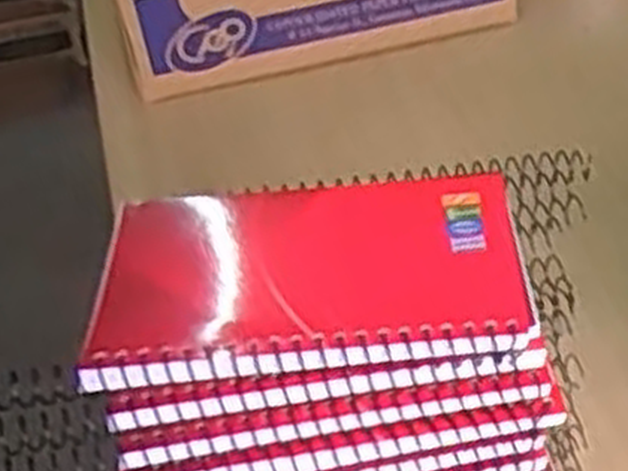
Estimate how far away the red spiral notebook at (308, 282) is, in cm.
35.3
